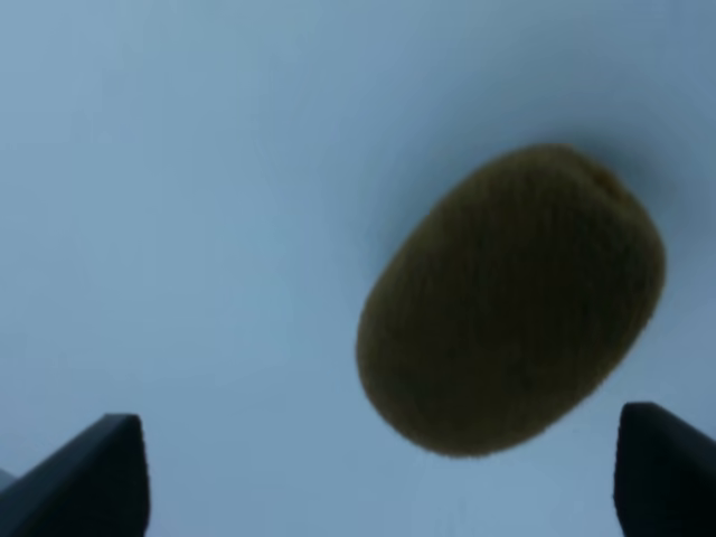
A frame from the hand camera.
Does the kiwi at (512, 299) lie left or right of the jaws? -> Right.
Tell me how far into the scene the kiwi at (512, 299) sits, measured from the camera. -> 14.1 centimetres.
